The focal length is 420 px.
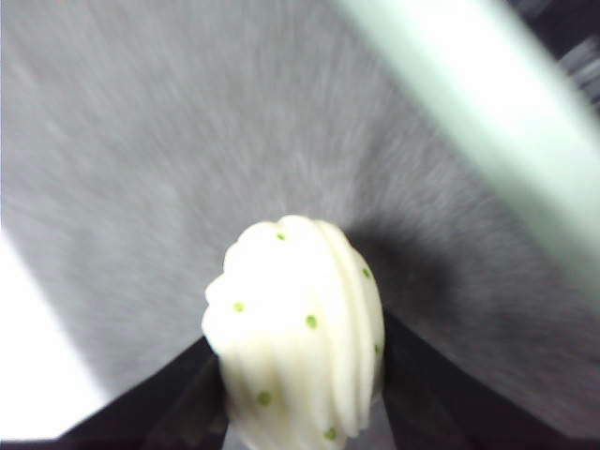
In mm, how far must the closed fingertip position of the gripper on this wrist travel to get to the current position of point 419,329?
43

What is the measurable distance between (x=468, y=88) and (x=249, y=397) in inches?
3.27

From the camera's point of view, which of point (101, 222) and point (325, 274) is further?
point (101, 222)

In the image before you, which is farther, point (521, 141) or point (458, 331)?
point (458, 331)

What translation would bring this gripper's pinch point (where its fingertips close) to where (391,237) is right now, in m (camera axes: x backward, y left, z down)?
(-0.025, -0.028, -0.025)

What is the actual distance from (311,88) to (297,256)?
0.084m

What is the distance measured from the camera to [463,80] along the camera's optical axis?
97mm

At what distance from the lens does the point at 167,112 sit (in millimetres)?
161

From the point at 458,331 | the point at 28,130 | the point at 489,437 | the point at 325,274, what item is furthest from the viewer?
the point at 28,130

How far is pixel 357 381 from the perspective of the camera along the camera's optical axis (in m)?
0.088

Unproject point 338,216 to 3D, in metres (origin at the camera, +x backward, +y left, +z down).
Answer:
(-0.150, -0.011, -0.003)

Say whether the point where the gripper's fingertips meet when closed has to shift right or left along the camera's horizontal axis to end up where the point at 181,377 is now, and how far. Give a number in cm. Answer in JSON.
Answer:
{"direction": "left", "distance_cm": 2.6}

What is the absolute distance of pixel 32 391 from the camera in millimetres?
155

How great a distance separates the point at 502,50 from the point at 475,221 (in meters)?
0.065

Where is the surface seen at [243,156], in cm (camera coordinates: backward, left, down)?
(-15.7, 2.4, -2.5)

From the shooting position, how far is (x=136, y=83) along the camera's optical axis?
164 mm

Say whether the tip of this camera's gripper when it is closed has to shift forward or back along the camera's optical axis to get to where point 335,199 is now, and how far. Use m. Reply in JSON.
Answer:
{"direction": "forward", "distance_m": 0.028}

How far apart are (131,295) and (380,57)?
0.126m

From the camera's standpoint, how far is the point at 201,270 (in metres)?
0.153

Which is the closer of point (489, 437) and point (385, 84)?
point (489, 437)

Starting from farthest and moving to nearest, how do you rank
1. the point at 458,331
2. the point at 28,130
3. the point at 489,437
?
the point at 28,130
the point at 458,331
the point at 489,437

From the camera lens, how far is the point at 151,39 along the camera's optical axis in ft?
0.542

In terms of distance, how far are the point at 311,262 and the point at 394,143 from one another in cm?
7.4

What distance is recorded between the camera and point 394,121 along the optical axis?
0.152 meters

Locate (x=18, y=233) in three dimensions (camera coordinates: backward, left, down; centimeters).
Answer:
(-16.2, 11.1, 0.4)

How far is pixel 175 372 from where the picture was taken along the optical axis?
87mm
